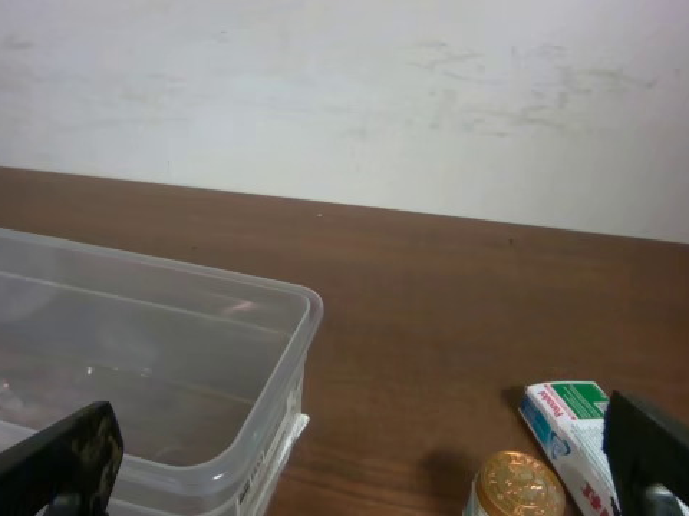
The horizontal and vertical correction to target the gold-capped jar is 8.2 centimeters to the right and 12.1 centimeters down.
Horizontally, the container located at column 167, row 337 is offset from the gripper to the left.
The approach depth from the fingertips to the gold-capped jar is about 8.3 centimeters.
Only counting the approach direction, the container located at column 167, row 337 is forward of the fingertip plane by 18.5 centimeters.
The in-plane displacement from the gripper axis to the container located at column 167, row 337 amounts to 11.8 centimeters to the left and 10.6 centimeters down.
